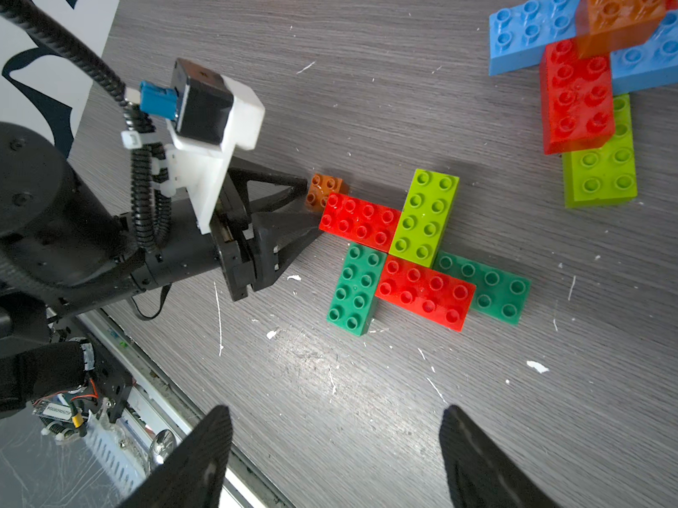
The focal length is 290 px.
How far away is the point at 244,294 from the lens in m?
0.23

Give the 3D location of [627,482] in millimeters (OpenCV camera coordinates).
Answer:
(179, 132, 174)

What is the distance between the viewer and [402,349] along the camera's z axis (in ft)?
0.79

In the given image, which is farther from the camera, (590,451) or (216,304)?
(216,304)

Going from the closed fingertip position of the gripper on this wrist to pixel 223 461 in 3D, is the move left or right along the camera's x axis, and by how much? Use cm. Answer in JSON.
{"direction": "left", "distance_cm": 3.7}

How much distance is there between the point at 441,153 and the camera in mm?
245

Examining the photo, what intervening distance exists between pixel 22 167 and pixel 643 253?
355 mm

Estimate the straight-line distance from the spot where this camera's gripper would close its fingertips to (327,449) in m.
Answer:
0.20

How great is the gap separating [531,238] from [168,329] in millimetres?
407

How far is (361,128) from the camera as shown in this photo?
280mm

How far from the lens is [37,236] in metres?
0.14

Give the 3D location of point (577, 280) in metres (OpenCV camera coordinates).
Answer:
(0.165, 0.017, 0.196)

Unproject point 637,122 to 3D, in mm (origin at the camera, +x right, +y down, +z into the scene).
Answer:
(203, -83, 193)

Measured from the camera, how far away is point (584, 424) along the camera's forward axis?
0.610 ft

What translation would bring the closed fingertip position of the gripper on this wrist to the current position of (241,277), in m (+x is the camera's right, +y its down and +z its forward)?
(-0.076, -0.034, 0.124)

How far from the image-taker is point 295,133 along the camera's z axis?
315 millimetres

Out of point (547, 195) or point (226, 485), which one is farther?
point (226, 485)

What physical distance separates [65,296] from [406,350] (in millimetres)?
247

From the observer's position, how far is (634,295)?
183 mm

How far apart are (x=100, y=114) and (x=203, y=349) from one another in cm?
45.2

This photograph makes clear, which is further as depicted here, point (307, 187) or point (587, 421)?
point (307, 187)

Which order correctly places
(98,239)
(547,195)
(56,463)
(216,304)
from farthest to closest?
1. (56,463)
2. (216,304)
3. (547,195)
4. (98,239)

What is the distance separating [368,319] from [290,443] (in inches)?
5.95

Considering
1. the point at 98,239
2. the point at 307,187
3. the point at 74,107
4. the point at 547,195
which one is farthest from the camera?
the point at 74,107

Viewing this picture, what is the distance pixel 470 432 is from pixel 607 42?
0.22m

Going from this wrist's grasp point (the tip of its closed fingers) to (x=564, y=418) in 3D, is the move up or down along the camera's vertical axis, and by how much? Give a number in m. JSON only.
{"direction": "down", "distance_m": 0.053}

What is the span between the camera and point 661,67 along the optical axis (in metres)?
0.16
